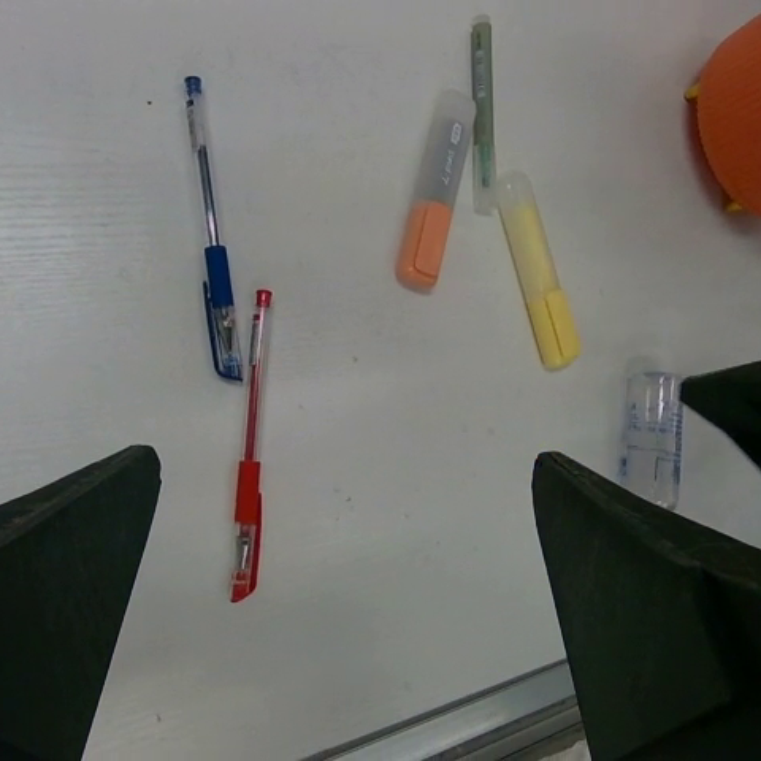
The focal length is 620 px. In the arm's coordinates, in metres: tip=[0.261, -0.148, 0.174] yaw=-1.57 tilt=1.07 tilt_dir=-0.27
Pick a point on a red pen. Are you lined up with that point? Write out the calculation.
Red pen: pixel (249, 468)
Going straight down, the gripper lands at: (205, 461)
Offset right in the picture ≈ 0.020 m
Offset up in the picture ≈ -0.003 m
Picture right, in the arm's axes = (cos(yaw), sin(yaw)) = (cos(-1.57), sin(-1.57)) = (0.001, -1.000)
Picture up, in the arm's axes = (-sin(yaw), cos(yaw)) = (1.000, 0.001)
Move = offset right × picture right + offset up × picture up = 0.020 × (0.001, -1.000) + (-0.003) × (1.000, 0.001) = (-0.003, -0.020) m
Goal = tip + move = (0.261, -0.148) + (-0.003, -0.020) = (0.258, -0.168) m
Length of the move = √((-0.003)² + (-0.020)²) = 0.02022 m
Lined up (within 0.02 m)? 0.02022 ≥ 0.02, so no
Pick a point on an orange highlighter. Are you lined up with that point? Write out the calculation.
Orange highlighter: pixel (451, 135)
Going straight down, the gripper lands at: (205, 461)
Offset right in the picture ≈ 0.127 m
Offset up in the picture ≈ 0.184 m
Picture right, in the arm's axes = (cos(yaw), sin(yaw)) = (cos(-1.57), sin(-1.57)) = (0.001, -1.000)
Picture up, in the arm's axes = (-sin(yaw), cos(yaw)) = (1.000, 0.001)
Move = offset right × picture right + offset up × picture up = 0.127 × (0.001, -1.000) + 0.184 × (1.000, 0.001) = (0.184, -0.127) m
Goal = tip + move = (0.261, -0.148) + (0.184, -0.127) = (0.445, -0.275) m
Length of the move = √(0.184² + (-0.127)²) = 0.224 m
Lined up (within 0.02 m)? 0.224 ≥ 0.02, so no
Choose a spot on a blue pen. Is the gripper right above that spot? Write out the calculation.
Blue pen: pixel (217, 294)
Going straight down, the gripper lands at: (205, 461)
Offset right in the picture ≈ 0.001 m
Offset up in the picture ≈ 0.079 m
Picture right, in the arm's axes = (cos(yaw), sin(yaw)) = (cos(-1.57), sin(-1.57)) = (0.001, -1.000)
Picture up, in the arm's axes = (-sin(yaw), cos(yaw)) = (1.000, 0.001)
Move = offset right × picture right + offset up × picture up = 0.001 × (0.001, -1.000) + 0.079 × (1.000, 0.001) = (0.079, -0.001) m
Goal = tip + move = (0.261, -0.148) + (0.079, -0.001) = (0.340, -0.149) m
Length of the move = √(0.079² + (-0.001)²) = 0.079 m
Lined up (within 0.02 m)? 0.079 ≥ 0.02, so no
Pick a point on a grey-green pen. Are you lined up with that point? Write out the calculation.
Grey-green pen: pixel (482, 24)
Going straight down, the gripper lands at: (205, 461)
Offset right in the picture ≈ 0.152 m
Offset up in the picture ≈ 0.263 m
Picture right, in the arm's axes = (cos(yaw), sin(yaw)) = (cos(-1.57), sin(-1.57)) = (0.001, -1.000)
Picture up, in the arm's axes = (-sin(yaw), cos(yaw)) = (1.000, 0.001)
Move = offset right × picture right + offset up × picture up = 0.152 × (0.001, -1.000) + 0.263 × (1.000, 0.001) = (0.263, -0.152) m
Goal = tip + move = (0.261, -0.148) + (0.263, -0.152) = (0.524, -0.300) m
Length of the move = √(0.263² + (-0.152)²) = 0.304 m
Lined up (within 0.02 m)? 0.304 ≥ 0.02, so no
